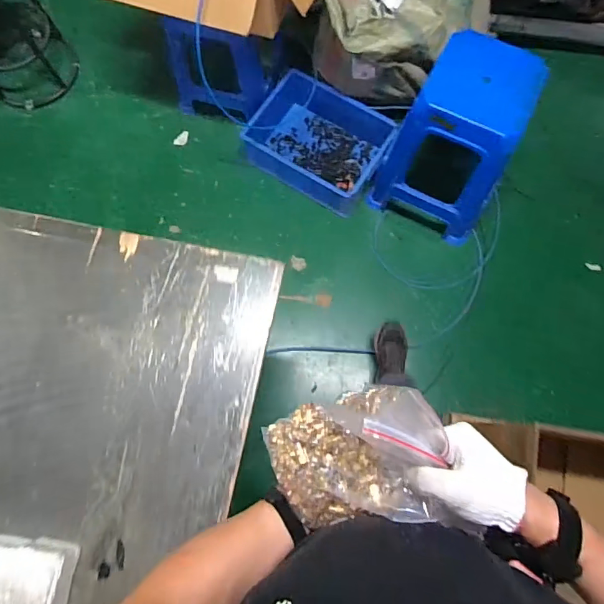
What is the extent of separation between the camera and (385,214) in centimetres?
180.3

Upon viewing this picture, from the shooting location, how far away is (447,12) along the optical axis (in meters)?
1.469

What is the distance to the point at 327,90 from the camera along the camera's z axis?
5.675 ft

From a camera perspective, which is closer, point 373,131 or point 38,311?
point 38,311

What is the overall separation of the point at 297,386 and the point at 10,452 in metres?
0.955

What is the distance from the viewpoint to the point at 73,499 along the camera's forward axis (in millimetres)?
794

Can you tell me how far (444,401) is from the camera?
155.5 cm

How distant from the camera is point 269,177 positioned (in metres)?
1.753

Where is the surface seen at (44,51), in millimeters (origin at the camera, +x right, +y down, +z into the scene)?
(-1026, -998, 1834)

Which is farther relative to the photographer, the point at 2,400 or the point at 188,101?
the point at 188,101

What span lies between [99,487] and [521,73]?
1462 millimetres

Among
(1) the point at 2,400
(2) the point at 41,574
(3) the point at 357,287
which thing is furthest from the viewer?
(3) the point at 357,287

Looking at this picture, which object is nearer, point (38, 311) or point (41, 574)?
point (41, 574)

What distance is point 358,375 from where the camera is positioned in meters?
1.663

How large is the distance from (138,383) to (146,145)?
127.9 centimetres

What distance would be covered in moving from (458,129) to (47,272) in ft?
3.678

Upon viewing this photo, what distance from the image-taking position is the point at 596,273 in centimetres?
177.5

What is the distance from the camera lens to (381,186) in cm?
175.6

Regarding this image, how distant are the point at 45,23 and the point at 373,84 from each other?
131.4 centimetres

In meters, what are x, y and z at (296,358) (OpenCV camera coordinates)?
(-0.019, 0.200, 1.630)

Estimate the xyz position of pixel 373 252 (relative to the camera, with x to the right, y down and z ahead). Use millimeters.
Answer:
(272, -187, 1741)

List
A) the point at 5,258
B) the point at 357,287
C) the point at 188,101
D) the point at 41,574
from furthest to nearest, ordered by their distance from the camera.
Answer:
the point at 188,101 > the point at 357,287 > the point at 5,258 > the point at 41,574

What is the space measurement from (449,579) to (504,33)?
2490 mm
